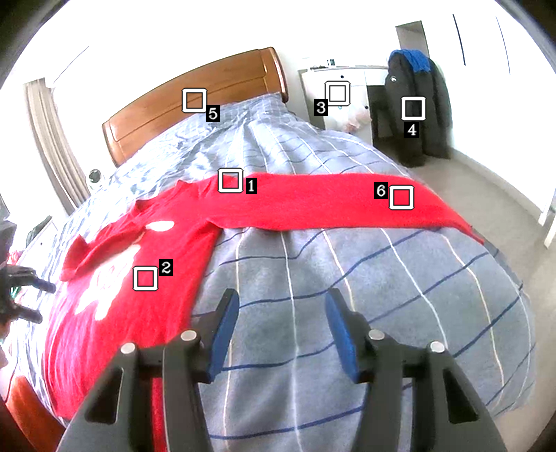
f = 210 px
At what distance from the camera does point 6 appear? About 0.198 m.
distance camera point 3 About 1.273 m.
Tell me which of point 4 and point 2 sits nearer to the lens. Point 2.
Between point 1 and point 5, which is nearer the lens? Point 1.
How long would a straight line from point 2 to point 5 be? About 1.799 m.
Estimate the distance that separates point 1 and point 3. About 1.411 m.
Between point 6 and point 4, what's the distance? About 1.611 m.
